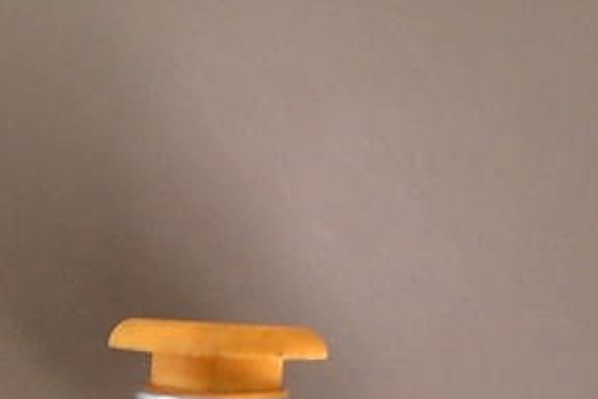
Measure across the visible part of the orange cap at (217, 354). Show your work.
Physical size: about 1.4 cm
Endpoints: (215, 397), (219, 323)
Size in the image = sqrt((219 - 215)^2 + (397 - 323)^2) = 74 px
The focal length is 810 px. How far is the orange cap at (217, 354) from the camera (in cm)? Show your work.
Distance = focal length * physical size / size in the image = 810 * 1.4 / 74 = 15.3 cm
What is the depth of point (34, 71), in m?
0.330
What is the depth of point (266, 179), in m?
0.340
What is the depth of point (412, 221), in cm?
34.5
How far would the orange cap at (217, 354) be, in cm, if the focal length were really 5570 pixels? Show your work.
Distance = focal length * physical size / size in the image = 5570 * 1.4 / 74 = 105.4 cm
